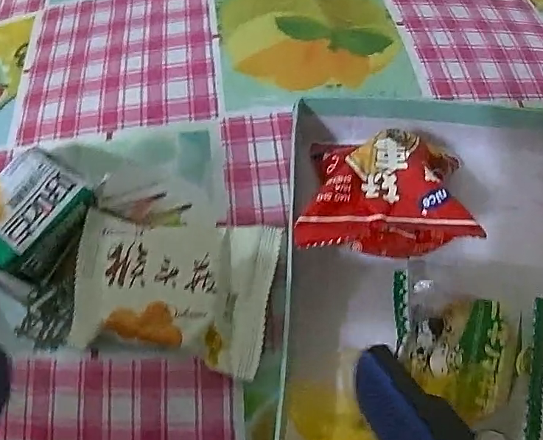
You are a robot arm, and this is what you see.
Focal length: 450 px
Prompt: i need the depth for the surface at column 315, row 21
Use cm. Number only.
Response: 26.7

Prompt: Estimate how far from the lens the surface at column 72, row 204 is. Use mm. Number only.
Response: 191

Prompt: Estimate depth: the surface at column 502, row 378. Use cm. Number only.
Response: 15.4

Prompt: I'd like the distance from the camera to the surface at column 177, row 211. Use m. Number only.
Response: 0.217

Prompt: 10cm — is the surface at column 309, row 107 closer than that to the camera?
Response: no

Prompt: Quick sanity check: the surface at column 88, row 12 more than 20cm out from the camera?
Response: yes

